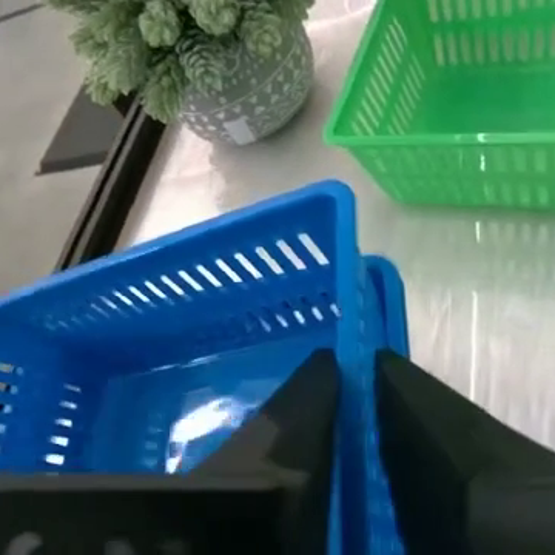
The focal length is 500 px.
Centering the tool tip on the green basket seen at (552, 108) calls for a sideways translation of 0.106 meters to the right.
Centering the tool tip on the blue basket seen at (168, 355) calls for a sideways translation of 0.067 meters to the left.
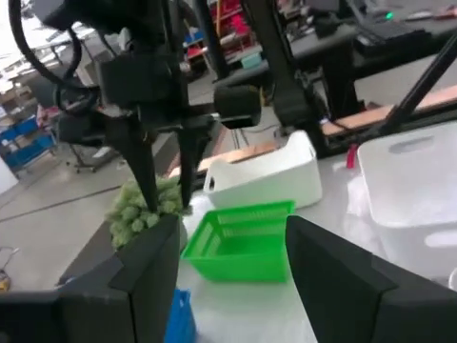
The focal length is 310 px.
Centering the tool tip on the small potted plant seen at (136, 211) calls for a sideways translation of 0.122 meters to the left.
